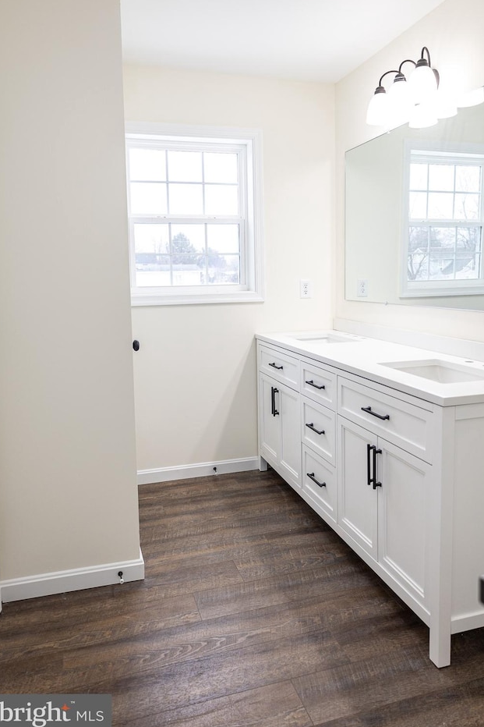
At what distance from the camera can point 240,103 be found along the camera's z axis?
131 inches

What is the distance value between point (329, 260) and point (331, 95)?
3.34 ft

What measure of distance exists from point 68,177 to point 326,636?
190 centimetres

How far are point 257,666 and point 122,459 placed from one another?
940mm

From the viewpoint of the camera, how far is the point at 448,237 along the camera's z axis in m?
2.52

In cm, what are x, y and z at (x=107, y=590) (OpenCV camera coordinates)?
(-55, 92, 226)

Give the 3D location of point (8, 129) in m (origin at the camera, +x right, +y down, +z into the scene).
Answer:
(-0.84, -0.85, 2.00)

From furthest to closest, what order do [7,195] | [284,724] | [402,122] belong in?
[402,122], [7,195], [284,724]

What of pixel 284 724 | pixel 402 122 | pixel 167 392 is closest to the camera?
pixel 284 724

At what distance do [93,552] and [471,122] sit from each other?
2393 mm

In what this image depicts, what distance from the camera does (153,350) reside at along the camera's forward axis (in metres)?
3.34

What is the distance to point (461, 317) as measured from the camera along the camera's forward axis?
2.50 meters

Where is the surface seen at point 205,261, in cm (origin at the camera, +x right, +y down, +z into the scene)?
(-23, -64, 348)

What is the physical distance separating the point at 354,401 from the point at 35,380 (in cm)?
126

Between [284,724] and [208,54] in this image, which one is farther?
[208,54]

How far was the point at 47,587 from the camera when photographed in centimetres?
222

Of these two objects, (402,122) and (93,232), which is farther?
(402,122)

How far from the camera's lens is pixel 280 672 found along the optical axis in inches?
69.0

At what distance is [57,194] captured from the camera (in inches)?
81.9

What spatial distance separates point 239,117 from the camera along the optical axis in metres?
3.33

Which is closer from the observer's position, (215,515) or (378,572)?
(378,572)

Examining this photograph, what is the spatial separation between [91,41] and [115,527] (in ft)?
6.21

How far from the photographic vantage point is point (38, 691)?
5.49 feet
